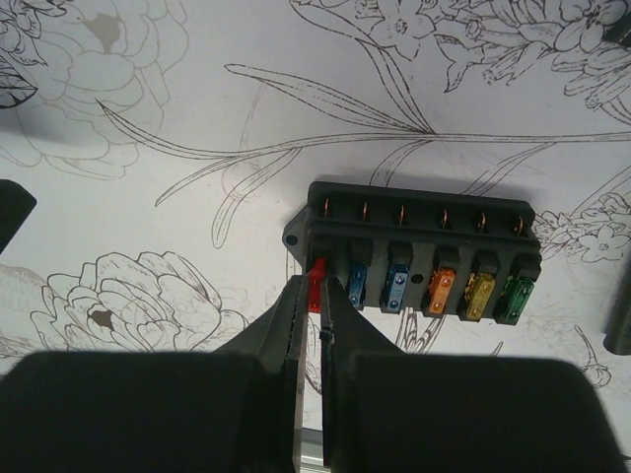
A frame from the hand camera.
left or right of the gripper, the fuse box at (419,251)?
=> Right.
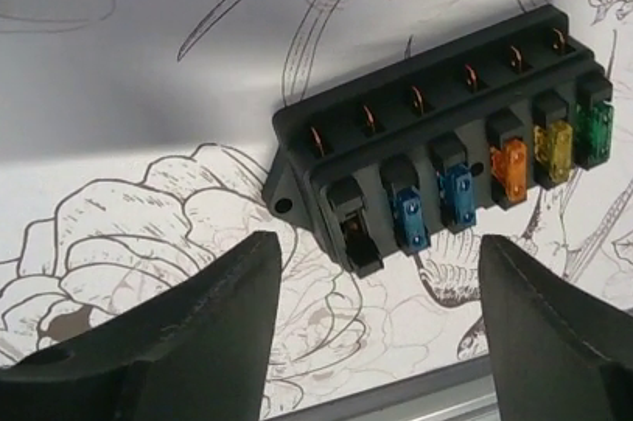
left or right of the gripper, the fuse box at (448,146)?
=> Right.
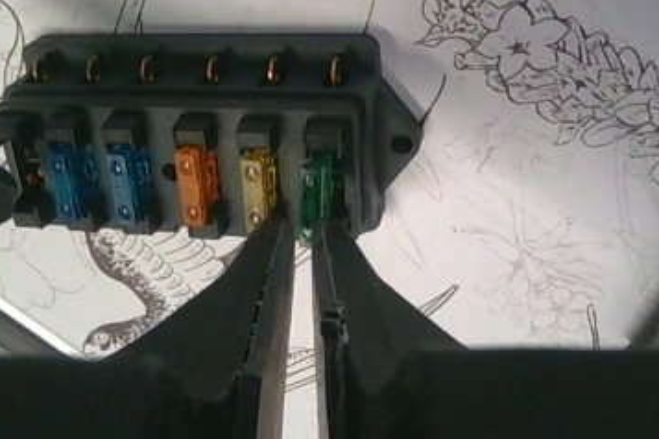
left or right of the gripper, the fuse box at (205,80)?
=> Left.
